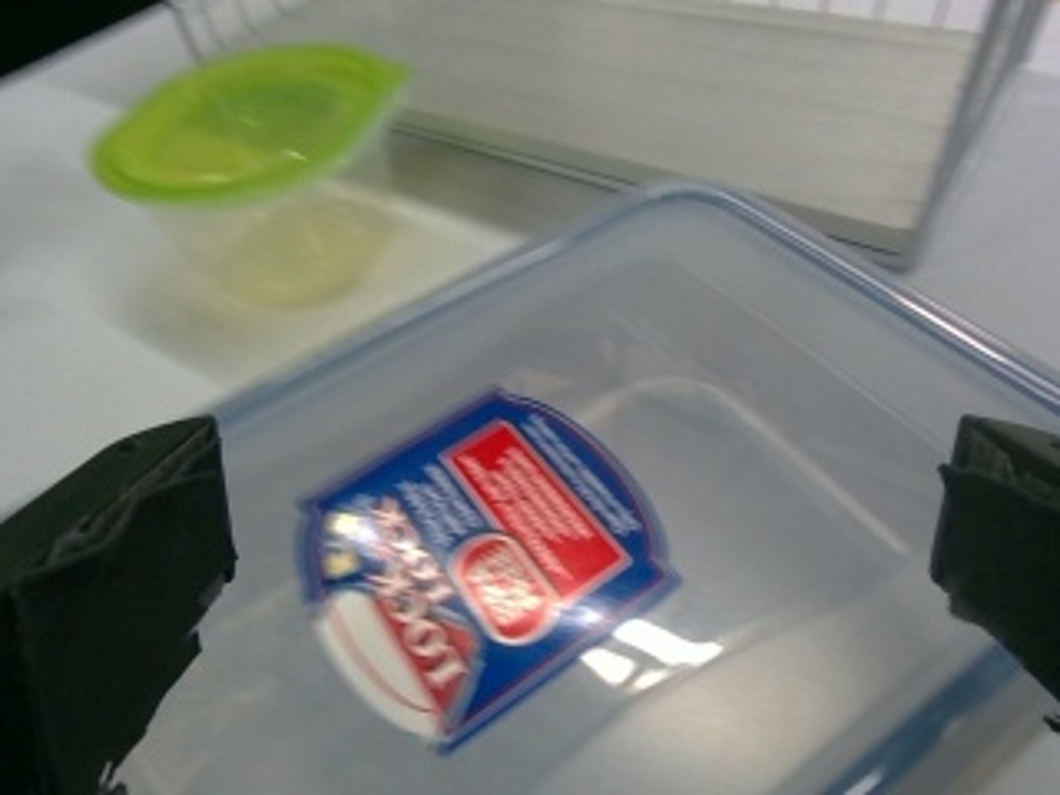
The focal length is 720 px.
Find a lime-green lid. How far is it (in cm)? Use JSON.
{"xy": [266, 117], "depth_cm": 26.3}
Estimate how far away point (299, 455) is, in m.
0.227
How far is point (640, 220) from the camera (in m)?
0.279
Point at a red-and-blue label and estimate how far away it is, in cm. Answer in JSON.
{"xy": [485, 554], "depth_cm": 11.1}
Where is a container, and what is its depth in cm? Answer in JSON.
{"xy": [236, 203], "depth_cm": 22.1}
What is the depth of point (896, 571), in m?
0.176
